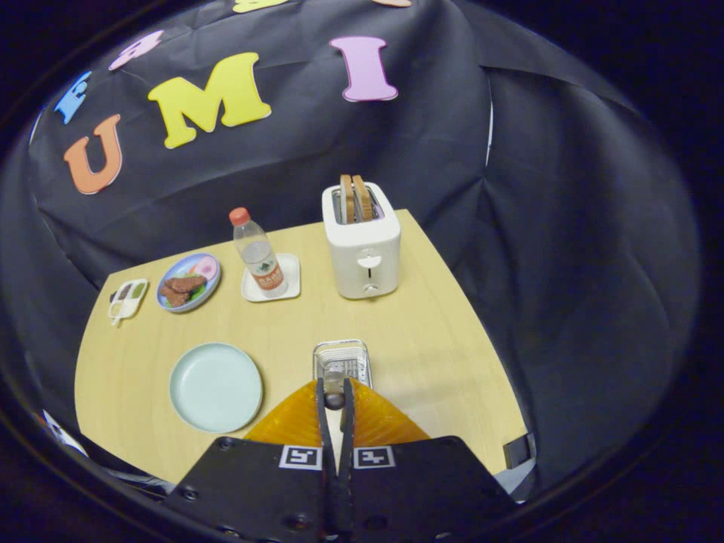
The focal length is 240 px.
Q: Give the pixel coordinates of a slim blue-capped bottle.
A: slim blue-capped bottle not visible
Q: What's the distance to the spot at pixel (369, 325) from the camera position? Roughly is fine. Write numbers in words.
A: forty-four centimetres
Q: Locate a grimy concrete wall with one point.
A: grimy concrete wall not visible
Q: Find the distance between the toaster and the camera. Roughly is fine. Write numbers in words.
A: thirty-seven centimetres
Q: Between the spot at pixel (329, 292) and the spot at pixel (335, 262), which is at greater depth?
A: the spot at pixel (329, 292)
